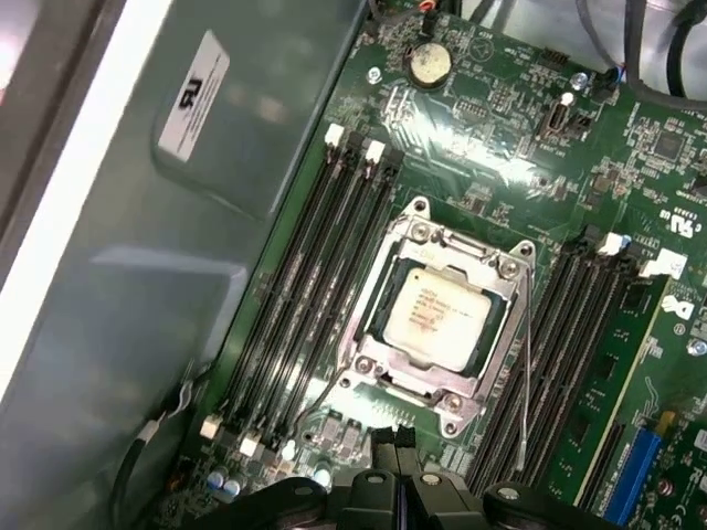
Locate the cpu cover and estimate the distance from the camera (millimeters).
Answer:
[411, 237], 210 millimeters

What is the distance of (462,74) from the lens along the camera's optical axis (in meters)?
0.216

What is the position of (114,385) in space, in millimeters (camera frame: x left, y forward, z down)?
(75, 137, 35)

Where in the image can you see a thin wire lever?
[527, 387]

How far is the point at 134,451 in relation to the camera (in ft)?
0.548

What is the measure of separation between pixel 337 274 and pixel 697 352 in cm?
17.6

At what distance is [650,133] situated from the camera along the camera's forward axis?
21.1 cm

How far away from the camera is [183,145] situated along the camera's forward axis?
0.113 metres

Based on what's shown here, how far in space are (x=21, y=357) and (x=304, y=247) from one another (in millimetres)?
150

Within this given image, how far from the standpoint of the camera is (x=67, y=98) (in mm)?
69

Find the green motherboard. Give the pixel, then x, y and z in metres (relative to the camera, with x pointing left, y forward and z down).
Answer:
[619,144], at (-0.131, 0.212, -0.063)

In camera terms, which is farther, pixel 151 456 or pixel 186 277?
pixel 151 456

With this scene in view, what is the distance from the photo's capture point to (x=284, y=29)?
144mm

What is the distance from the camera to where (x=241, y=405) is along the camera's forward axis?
0.213 meters

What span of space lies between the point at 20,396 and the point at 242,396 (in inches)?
4.86

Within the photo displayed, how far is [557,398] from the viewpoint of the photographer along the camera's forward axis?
0.206 meters

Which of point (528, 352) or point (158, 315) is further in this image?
point (528, 352)

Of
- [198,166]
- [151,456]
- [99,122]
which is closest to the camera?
[99,122]

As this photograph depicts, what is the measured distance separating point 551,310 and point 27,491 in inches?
8.18

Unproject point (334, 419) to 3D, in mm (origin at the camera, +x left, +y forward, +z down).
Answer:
(8, 208, 69)
